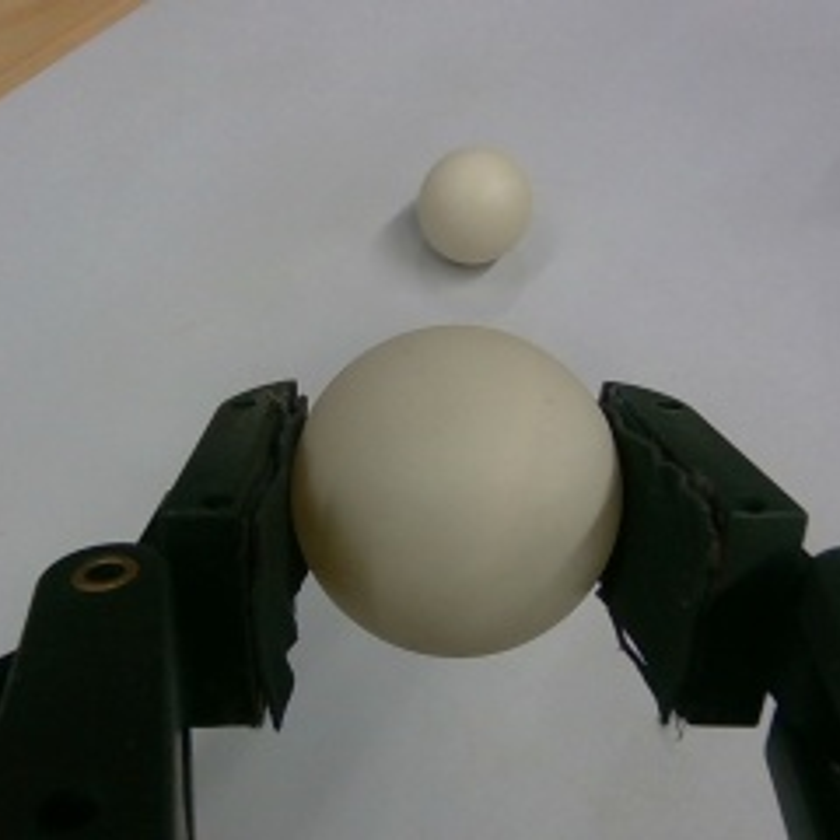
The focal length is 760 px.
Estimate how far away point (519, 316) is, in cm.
27.2
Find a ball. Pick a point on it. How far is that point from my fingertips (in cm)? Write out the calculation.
Where the fingertips would meet: pixel (443, 472), depth ≈ 11.4 cm
Ball: pixel (474, 208), depth ≈ 25.3 cm
Ahead = object depth - fingertip depth = 25.3 - 11.4 = 13.9 cm
Right of the fingertips ≈ 2.2 cm
Down from the fingertips ≈ -7.9 cm
Total distance = sqrt(ahead^2 + right^2 + down^2) = sqrt(13.9^2 + 2.2^2 + (-7.9)^2) = 16.1 cm
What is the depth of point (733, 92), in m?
0.326
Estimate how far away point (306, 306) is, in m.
0.273
